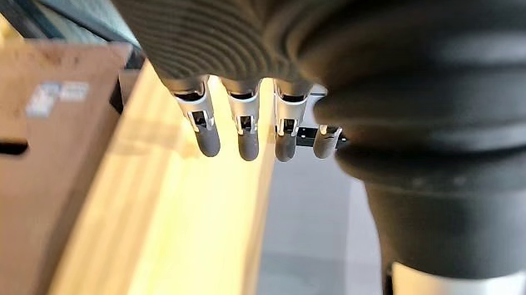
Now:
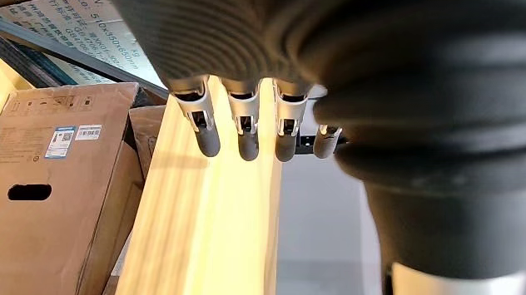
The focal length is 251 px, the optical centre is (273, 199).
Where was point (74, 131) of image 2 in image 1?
[59, 88]
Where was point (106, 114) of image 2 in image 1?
[94, 73]
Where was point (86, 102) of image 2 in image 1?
[75, 59]
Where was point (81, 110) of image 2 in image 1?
[68, 68]
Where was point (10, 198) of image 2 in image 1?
out of view
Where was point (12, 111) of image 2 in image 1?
out of view
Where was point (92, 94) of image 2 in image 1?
[83, 51]
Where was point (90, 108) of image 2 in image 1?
[78, 66]
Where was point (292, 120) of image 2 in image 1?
on the gripper
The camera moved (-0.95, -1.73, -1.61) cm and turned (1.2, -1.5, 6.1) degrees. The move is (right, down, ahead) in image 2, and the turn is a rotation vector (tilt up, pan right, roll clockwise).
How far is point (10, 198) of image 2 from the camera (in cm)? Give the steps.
Match in image 1: out of view, so can't triangulate
Depth ≈ 42.0 cm
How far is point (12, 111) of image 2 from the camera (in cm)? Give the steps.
Match in image 1: out of view, so can't triangulate
Depth ≈ 47.9 cm
